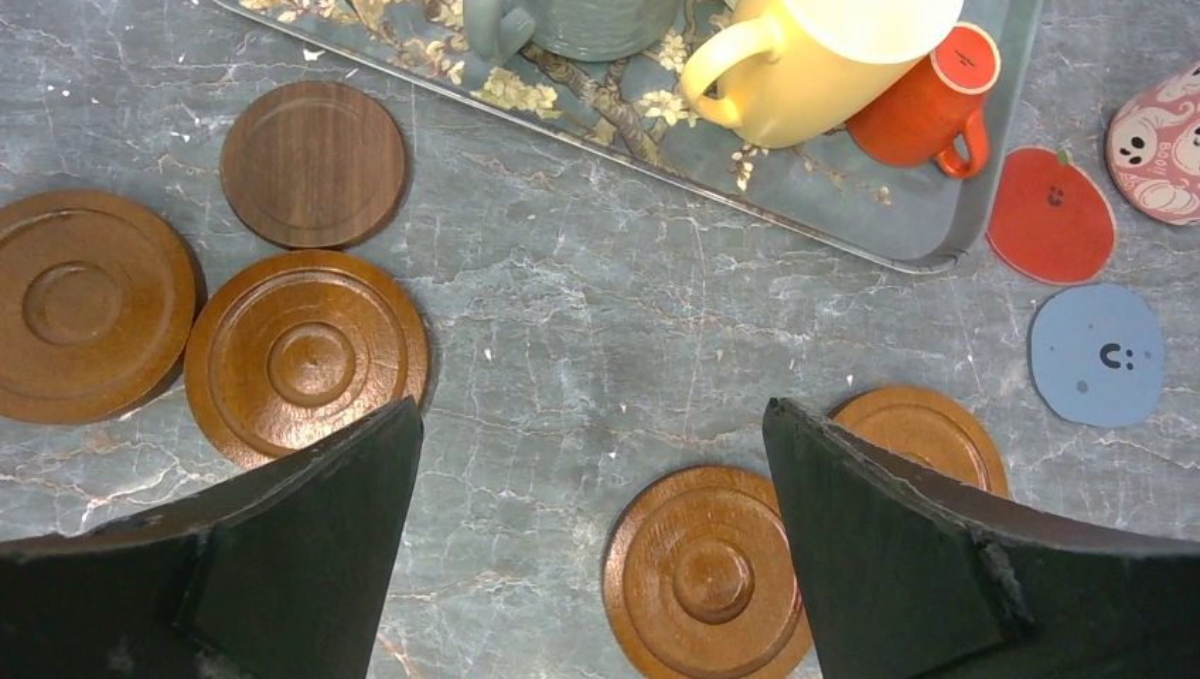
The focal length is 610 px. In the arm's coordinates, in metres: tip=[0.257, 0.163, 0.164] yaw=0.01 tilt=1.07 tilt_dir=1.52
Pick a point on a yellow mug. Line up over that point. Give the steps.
Yellow mug: at (805, 57)
Going straight down, the gripper lands at: (558, 430)
Offset right in the picture: about 0.090 m
Offset up in the picture: about 0.143 m
Picture right, in the arm's axes = (cos(yaw), sin(yaw)) = (cos(0.01), sin(0.01)) = (1.000, 0.010)
Picture up, in the arm's axes = (-sin(yaw), cos(yaw)) = (-0.010, 1.000)
Move = offset right * picture right + offset up * picture up = 0.090 * (1.000, 0.010) + 0.143 * (-0.010, 1.000) = (0.089, 0.144) m
Target = tip + move = (0.257, 0.163) + (0.089, 0.144) = (0.346, 0.307) m
Distance to move = sqrt(0.089^2 + 0.144^2) = 0.169 m
Lined up to begin with (within 0.02 m)? 0.169 >= 0.02, so no
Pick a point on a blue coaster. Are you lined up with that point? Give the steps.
Blue coaster: at (1097, 347)
Going straight down, the gripper lands at: (558, 430)
Offset right in the picture: about 0.304 m
Offset up in the picture: about 0.048 m
Picture right, in the arm's axes = (cos(yaw), sin(yaw)) = (cos(0.01), sin(0.01)) = (1.000, 0.010)
Picture up, in the arm's axes = (-sin(yaw), cos(yaw)) = (-0.010, 1.000)
Move = offset right * picture right + offset up * picture up = 0.304 * (1.000, 0.010) + 0.048 * (-0.010, 1.000) = (0.304, 0.051) m
Target = tip + move = (0.257, 0.163) + (0.304, 0.051) = (0.561, 0.214) m
Distance to move = sqrt(0.304^2 + 0.051^2) = 0.308 m
Lined up (within 0.02 m)? 0.308 >= 0.02, so no
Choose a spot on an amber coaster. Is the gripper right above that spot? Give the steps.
Amber coaster: at (310, 345)
Going straight down, the gripper lands at: (558, 430)
Offset right in the picture: about -0.120 m
Offset up in the picture: about 0.038 m
Picture right, in the arm's axes = (cos(yaw), sin(yaw)) = (cos(0.01), sin(0.01)) = (1.000, 0.010)
Picture up, in the arm's axes = (-sin(yaw), cos(yaw)) = (-0.010, 1.000)
Move = offset right * picture right + offset up * picture up = -0.120 * (1.000, 0.010) + 0.038 * (-0.010, 1.000) = (-0.120, 0.037) m
Target = tip + move = (0.257, 0.163) + (-0.120, 0.037) = (0.137, 0.200) m
Distance to move = sqrt((-0.120)^2 + 0.037^2) = 0.126 m
Lined up (within 0.02 m)? 0.126 >= 0.02, so no
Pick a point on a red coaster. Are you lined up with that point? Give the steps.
Red coaster: at (1052, 232)
Going straight down, the gripper lands at: (558, 430)
Offset right in the picture: about 0.284 m
Offset up in the picture: about 0.115 m
Picture right, in the arm's axes = (cos(yaw), sin(yaw)) = (cos(0.01), sin(0.01)) = (1.000, 0.010)
Picture up, in the arm's axes = (-sin(yaw), cos(yaw)) = (-0.010, 1.000)
Move = offset right * picture right + offset up * picture up = 0.284 * (1.000, 0.010) + 0.115 * (-0.010, 1.000) = (0.283, 0.118) m
Target = tip + move = (0.257, 0.163) + (0.283, 0.118) = (0.540, 0.281) m
Distance to move = sqrt(0.283^2 + 0.118^2) = 0.307 m
Lined up (within 0.02 m)? 0.307 >= 0.02, so no
